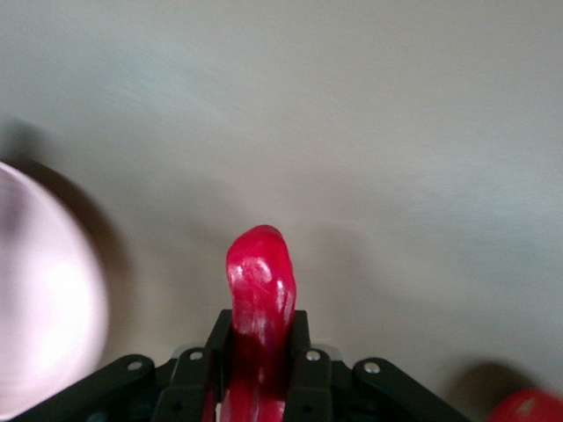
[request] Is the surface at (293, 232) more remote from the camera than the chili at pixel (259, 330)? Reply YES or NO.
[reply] YES
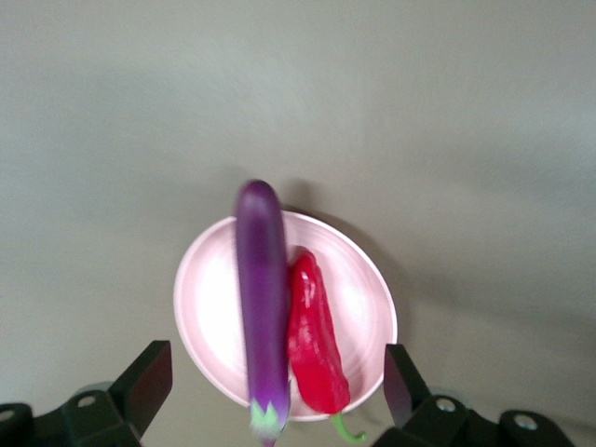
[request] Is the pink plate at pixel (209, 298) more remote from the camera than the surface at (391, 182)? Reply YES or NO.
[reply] YES
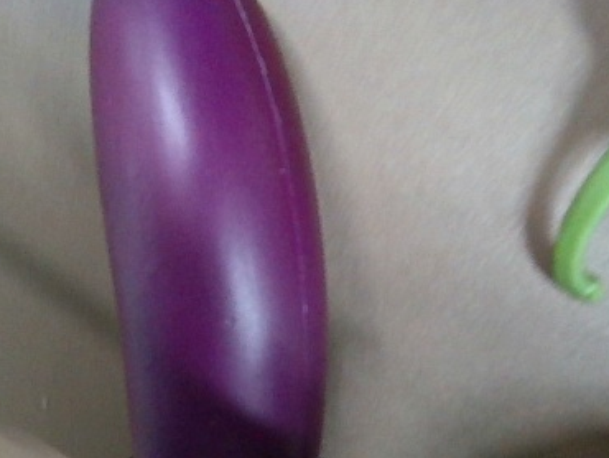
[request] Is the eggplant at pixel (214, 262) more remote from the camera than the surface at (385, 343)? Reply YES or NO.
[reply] NO
